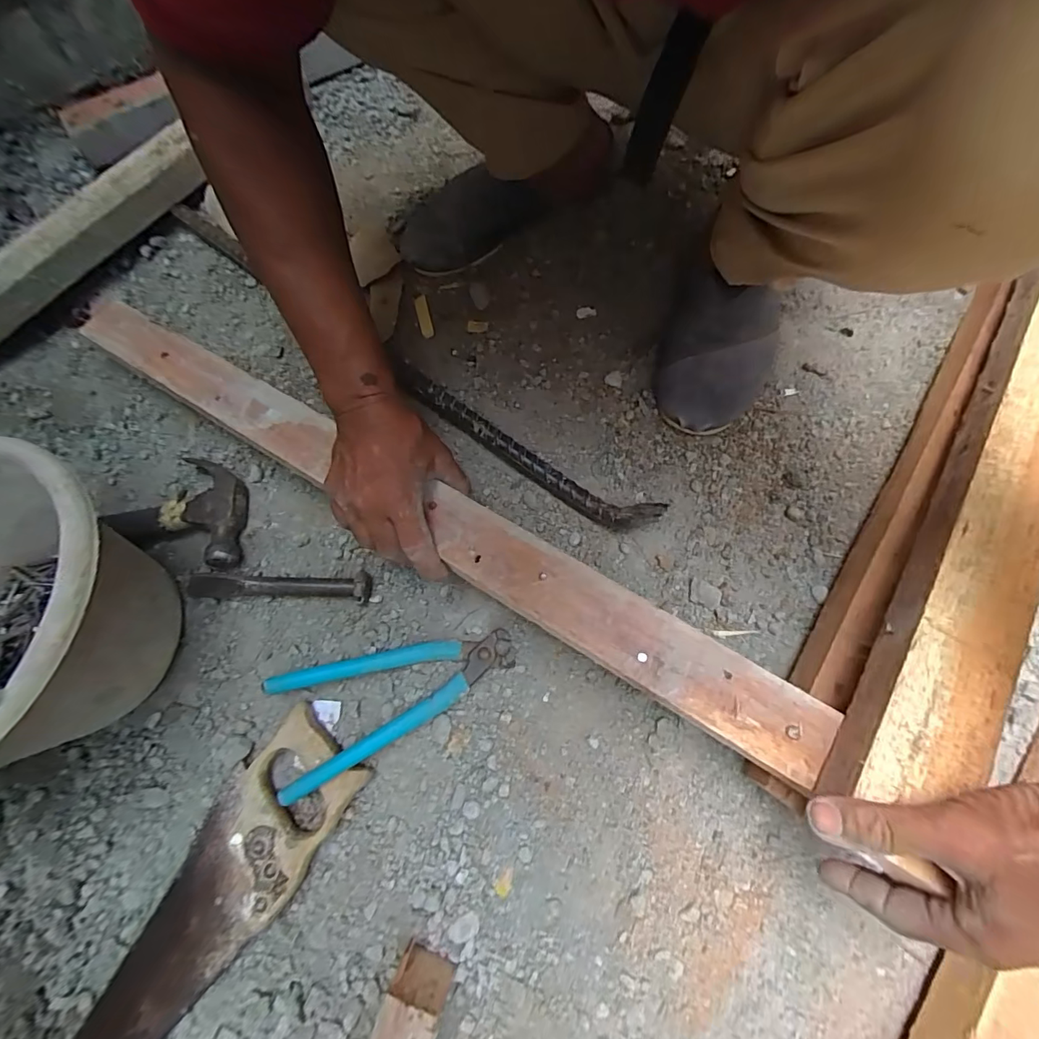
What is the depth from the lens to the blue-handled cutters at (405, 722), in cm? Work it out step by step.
Edge pixels: (276, 787), (510, 646)
Real size across the view ~ 23.9 cm
Size in pixels = sqrt((510 - 276)**2 + (787 - 646)**2) = 273 px
Focal length ~ 480 px
Depth = focal length * real size / size in pixels = 480 * 23.9 / 273 = 42.0 cm
